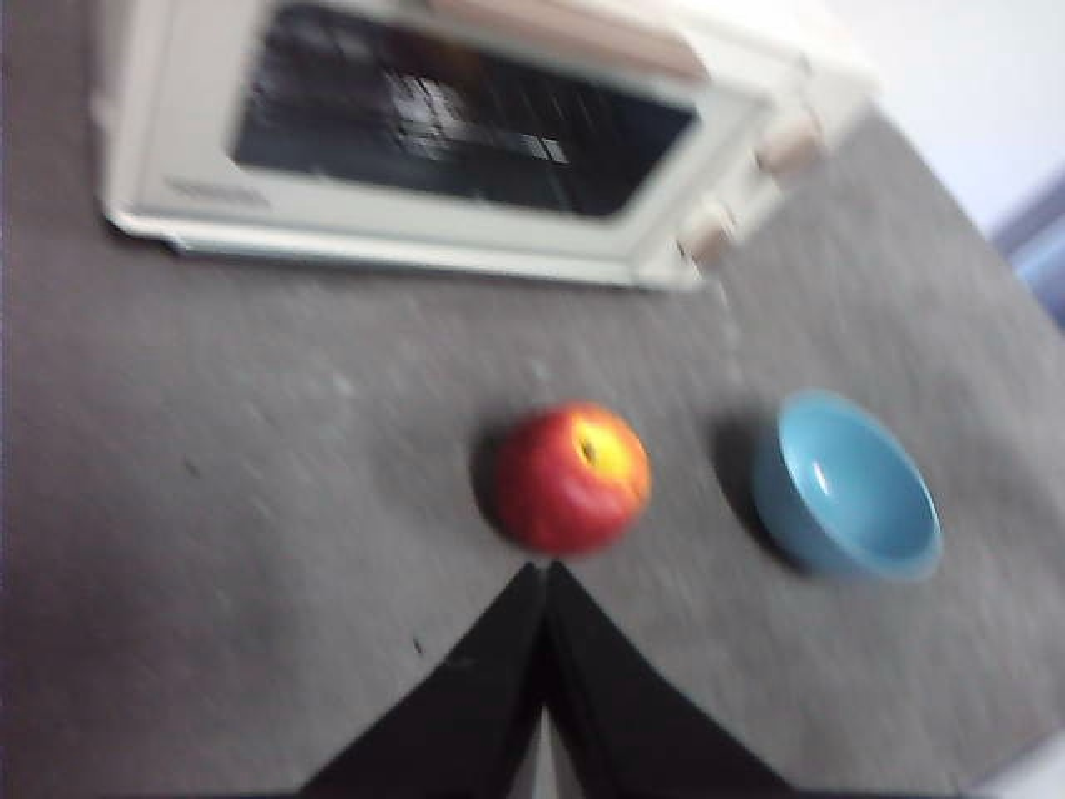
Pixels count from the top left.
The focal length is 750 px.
A gripper closing on the apple needs an opening of about 3.0 inches.
The direct distance between the cream Toshiba oven at (223, 99) and the blue bowl at (841, 495) works out to 16.9 inches.
The cream Toshiba oven lies at roughly 11.9 inches from the camera.
